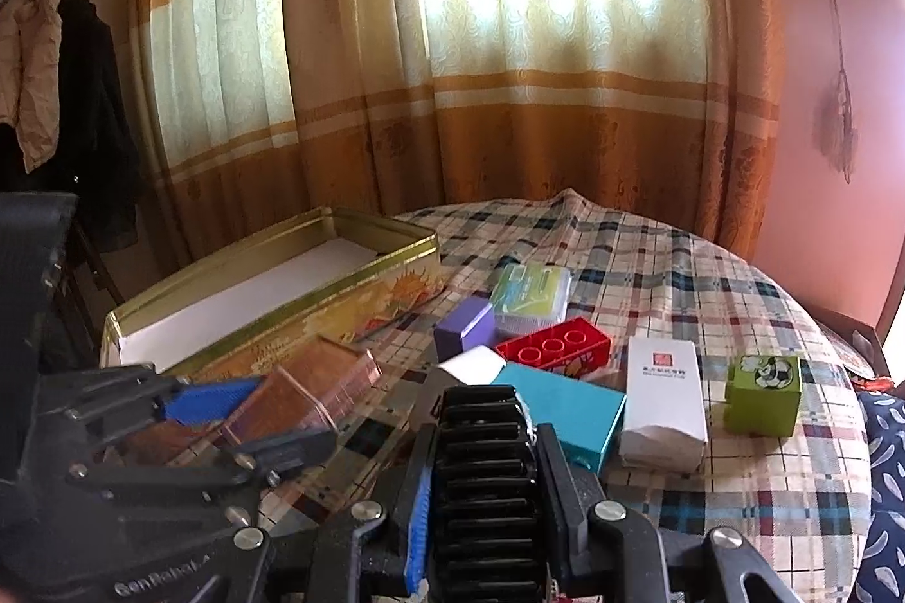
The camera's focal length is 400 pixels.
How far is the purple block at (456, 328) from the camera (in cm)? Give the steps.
True size ~ 3.8 cm
Endpoints: (433, 336), (493, 317)
Size in pixels = sqrt((493 - 433)**2 + (336 - 317)**2) = 63 px
Depth = focal length * true size / size in pixels = 400 * 3.8 / 63 = 24.1 cm
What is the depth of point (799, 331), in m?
0.226
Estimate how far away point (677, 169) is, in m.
0.596
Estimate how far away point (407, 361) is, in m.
0.263
